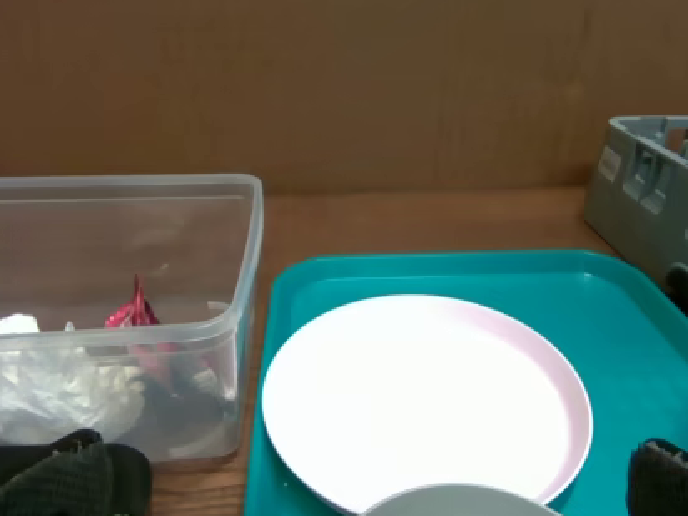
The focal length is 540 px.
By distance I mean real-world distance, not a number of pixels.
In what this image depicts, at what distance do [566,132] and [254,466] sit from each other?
0.505 meters

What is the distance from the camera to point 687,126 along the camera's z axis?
0.537 metres

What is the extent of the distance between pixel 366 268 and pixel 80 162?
0.340 metres

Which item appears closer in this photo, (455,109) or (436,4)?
(436,4)

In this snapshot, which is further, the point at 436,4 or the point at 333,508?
the point at 436,4

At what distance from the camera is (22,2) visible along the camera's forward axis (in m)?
0.504

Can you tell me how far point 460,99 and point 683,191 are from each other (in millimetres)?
242

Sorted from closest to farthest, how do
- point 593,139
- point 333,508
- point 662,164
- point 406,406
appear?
point 333,508 → point 406,406 → point 662,164 → point 593,139

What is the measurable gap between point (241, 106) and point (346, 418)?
0.367 meters

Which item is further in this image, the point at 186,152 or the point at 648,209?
the point at 186,152

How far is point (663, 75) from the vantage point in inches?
22.68

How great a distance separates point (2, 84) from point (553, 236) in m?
0.555

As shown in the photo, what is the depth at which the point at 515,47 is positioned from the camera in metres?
0.548

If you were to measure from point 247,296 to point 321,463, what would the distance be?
0.094 meters

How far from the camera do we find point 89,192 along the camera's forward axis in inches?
15.03

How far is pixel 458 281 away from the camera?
0.442 m

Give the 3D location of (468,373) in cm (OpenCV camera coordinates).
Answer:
(8.0, 7.4, 34.2)

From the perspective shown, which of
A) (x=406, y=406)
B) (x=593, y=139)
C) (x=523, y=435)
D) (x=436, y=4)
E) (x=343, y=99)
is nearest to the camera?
(x=523, y=435)

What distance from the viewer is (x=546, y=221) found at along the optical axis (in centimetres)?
55.2

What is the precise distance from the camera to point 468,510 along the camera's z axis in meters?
0.218

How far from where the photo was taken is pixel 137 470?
257 millimetres

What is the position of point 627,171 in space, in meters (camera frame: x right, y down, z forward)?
(0.262, -0.080, 0.487)

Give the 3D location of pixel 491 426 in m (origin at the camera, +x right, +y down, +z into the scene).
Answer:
(0.085, 0.096, 0.304)
